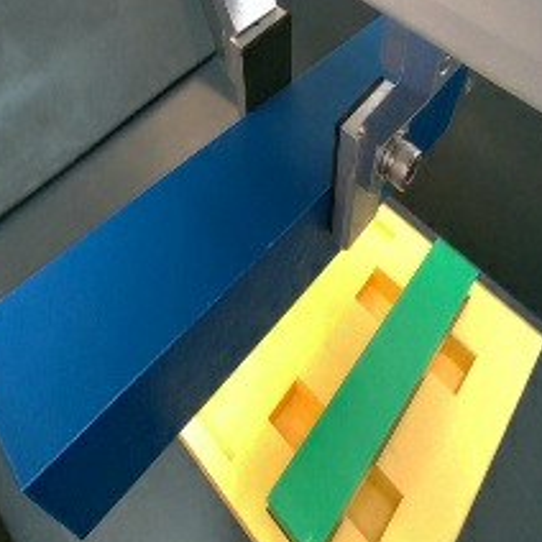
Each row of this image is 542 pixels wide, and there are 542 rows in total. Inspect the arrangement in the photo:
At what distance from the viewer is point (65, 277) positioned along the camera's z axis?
0.113m

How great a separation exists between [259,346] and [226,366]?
182 millimetres

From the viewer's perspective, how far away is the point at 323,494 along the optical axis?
9.34 inches

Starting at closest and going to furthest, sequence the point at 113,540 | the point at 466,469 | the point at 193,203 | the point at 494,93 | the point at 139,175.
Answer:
the point at 193,203
the point at 466,469
the point at 113,540
the point at 494,93
the point at 139,175

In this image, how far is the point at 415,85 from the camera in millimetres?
124

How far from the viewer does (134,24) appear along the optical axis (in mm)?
488

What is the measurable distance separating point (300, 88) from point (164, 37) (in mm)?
409

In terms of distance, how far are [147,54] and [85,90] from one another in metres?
0.082

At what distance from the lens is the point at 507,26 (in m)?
0.058

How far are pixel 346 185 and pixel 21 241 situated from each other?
407 millimetres

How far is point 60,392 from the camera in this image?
0.096m

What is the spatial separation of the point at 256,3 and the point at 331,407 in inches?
7.34

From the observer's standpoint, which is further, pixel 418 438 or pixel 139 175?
pixel 139 175

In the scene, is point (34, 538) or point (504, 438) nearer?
point (34, 538)

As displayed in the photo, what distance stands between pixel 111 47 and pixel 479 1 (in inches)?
19.74

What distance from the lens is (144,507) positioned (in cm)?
31.1

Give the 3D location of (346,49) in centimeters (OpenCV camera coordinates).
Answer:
(3.4, -7.6, 17.9)

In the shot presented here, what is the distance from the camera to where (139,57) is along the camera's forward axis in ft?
1.615

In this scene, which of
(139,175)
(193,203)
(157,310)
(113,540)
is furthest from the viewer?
(139,175)

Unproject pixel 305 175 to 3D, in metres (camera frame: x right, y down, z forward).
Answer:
(0.012, -0.025, 0.136)

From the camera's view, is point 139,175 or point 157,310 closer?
point 157,310

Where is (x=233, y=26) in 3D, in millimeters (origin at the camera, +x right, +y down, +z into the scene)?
(-13, -65, 141)

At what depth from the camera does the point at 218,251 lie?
11.9 centimetres
